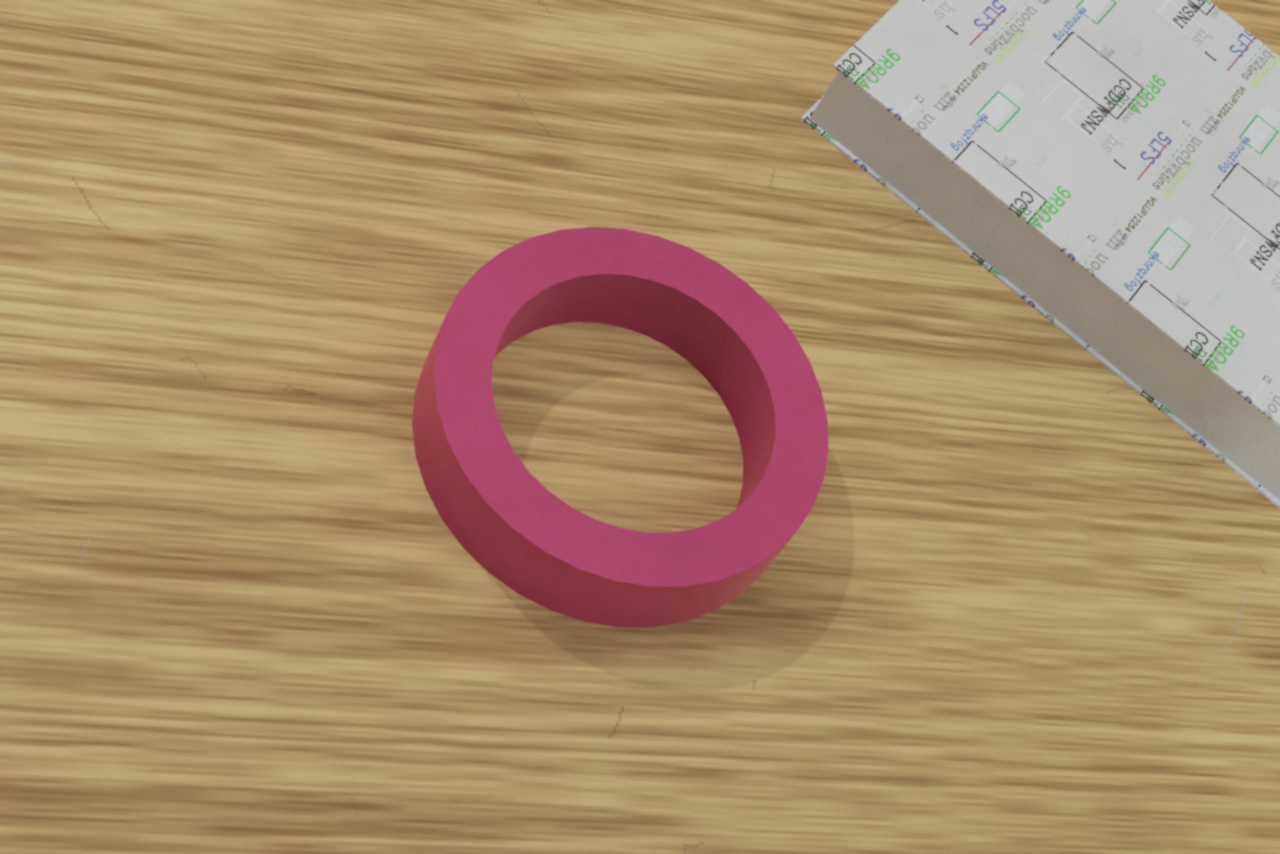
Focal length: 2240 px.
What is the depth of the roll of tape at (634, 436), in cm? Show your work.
Real span ≈ 10.4 cm
Endpoints: (436, 337), (803, 520)
Apparent span = √((803 - 436)² + (520 - 337)²) = 410 px
Depth = focal length · real span / apparent span = 2240 · 10.4 / 410 = 56.8 cm
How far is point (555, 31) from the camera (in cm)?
65.6
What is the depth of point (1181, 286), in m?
0.648
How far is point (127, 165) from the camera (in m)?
0.586
